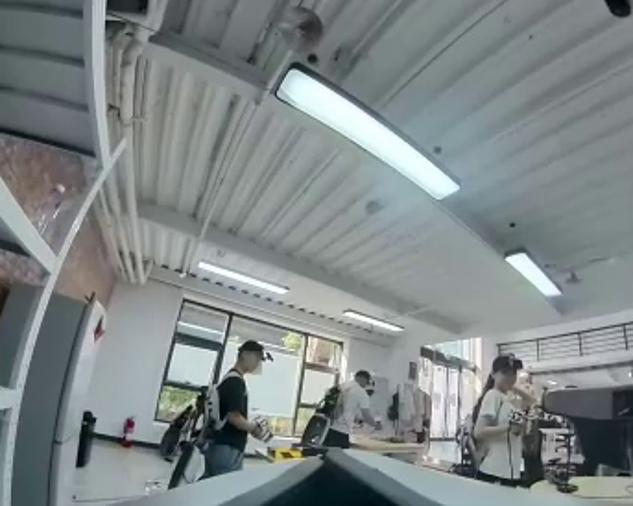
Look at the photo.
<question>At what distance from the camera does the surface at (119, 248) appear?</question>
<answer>119.3 inches.</answer>
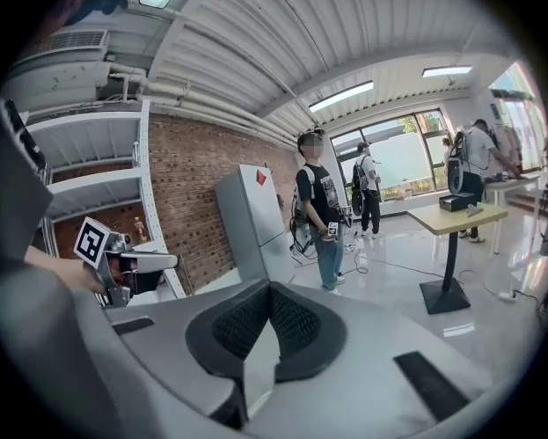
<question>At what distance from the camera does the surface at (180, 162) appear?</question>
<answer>49.5 inches.</answer>
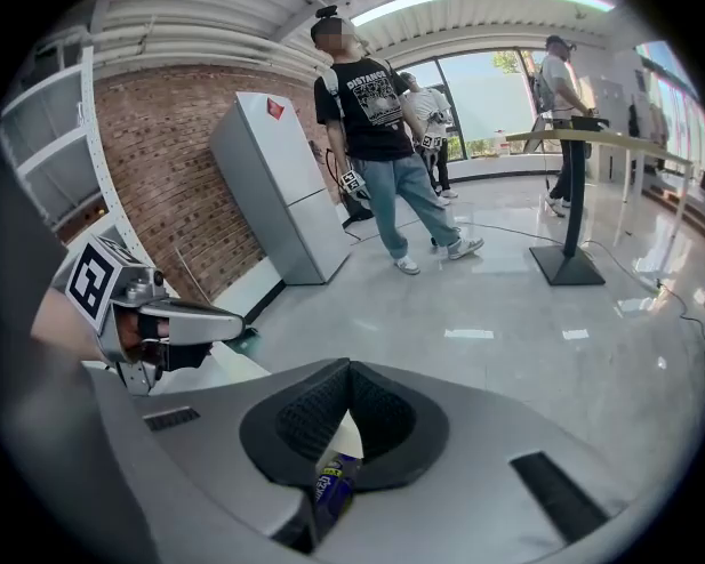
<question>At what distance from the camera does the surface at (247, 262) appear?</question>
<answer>53.5 inches.</answer>
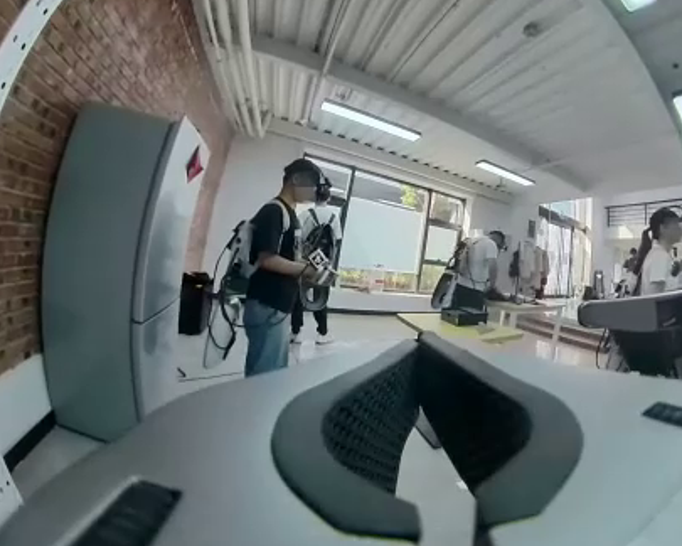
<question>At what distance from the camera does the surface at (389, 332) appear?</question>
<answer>141.4 inches.</answer>
